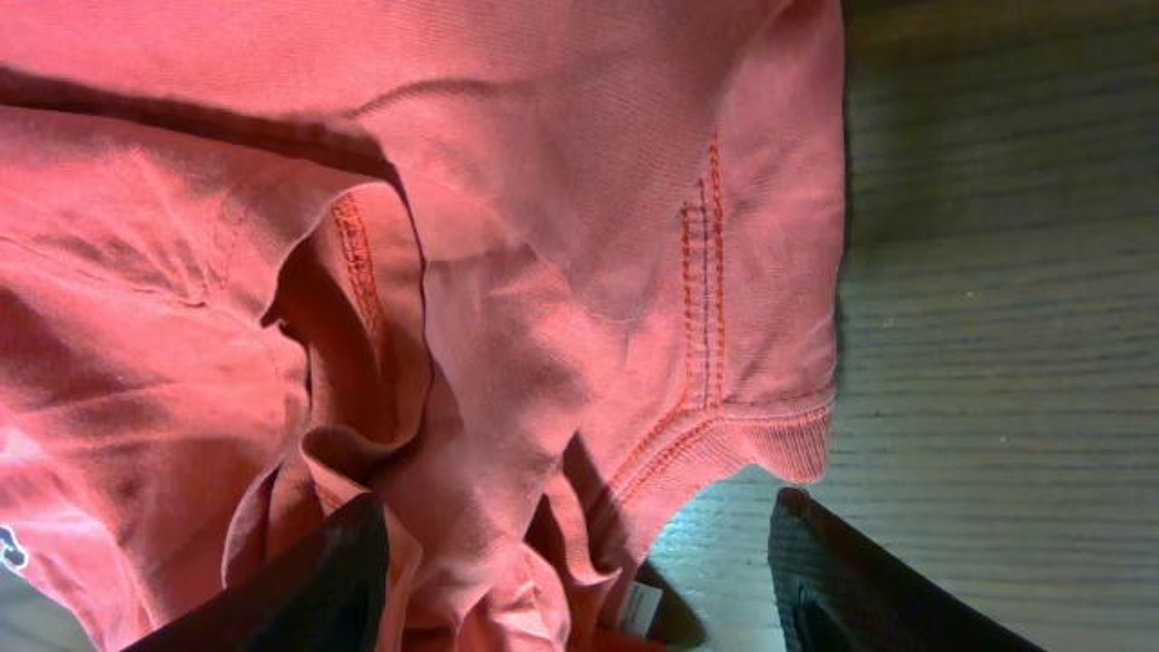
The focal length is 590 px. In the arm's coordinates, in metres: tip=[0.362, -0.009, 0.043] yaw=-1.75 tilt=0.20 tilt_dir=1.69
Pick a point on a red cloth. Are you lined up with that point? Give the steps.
Red cloth: pixel (500, 335)
Spot straight below the gripper: (610, 395)
Gap right in the picture ≈ -0.023 m
Gap up in the picture ≈ 0.014 m
Picture right, in the arm's axes = (cos(yaw), sin(yaw)) = (cos(-1.75), sin(-1.75)) = (-0.178, -0.984)
Picture up, in the arm's axes = (-sin(yaw), cos(yaw)) = (0.984, -0.178)
Move = gap right * picture right + gap up * picture up = -0.023 * (-0.178, -0.984) + 0.014 * (0.984, -0.178) = (0.018, 0.020) m
Goal = tip + move = (0.362, -0.009) + (0.018, 0.020) = (0.380, 0.011) m
Length of the move = sqrt(0.018^2 + 0.020^2) = 0.027 m
Lined up (within 0.02 m)? 0.027 >= 0.02, so no
